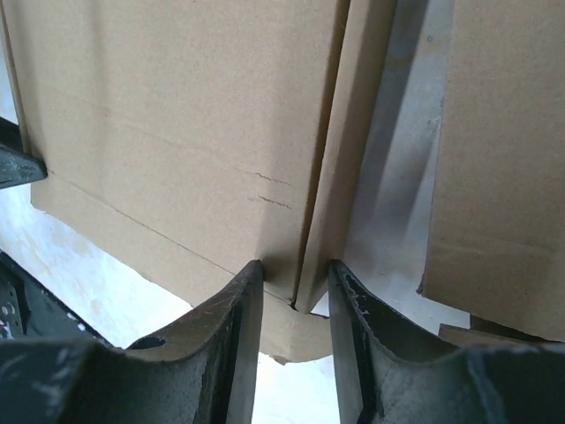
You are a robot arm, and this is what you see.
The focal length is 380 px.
<question>What's the z-distance of the point at (303, 243) from the camera?</question>
<answer>around 13.6 centimetres</answer>
<question>I want to know how far the point at (179, 225) is from the camera.</question>
<answer>around 17.4 centimetres</answer>
<question>What is the depth separation between the point at (466, 162) and the point at (256, 80), the farther of the two?</question>
<answer>around 3.6 centimetres</answer>
<question>Estimate the distance from the camera to the point at (227, 51).</question>
<answer>around 13.2 centimetres</answer>
<question>Could you estimate how far the point at (344, 34) is from the camera?</question>
<answer>around 10.9 centimetres</answer>
